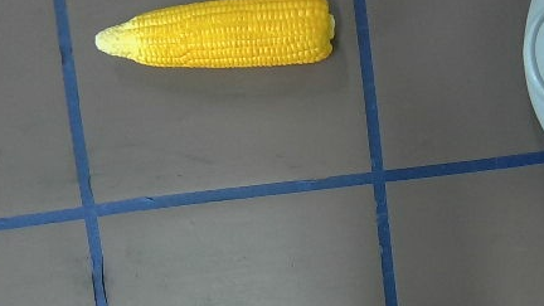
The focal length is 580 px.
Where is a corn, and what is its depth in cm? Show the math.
Position in the image: (277, 29)
Edges: (96, 42), (334, 25)
Apparent span = sqrt((334 - 96)^2 + (42 - 25)^2) = 239 px
Real span: about 18.4 cm
Depth = focal length * real span / apparent span = 580 * 18.4 / 239 = 44.7 cm
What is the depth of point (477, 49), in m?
0.474
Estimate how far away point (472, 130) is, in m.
0.478
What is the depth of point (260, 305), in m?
0.487
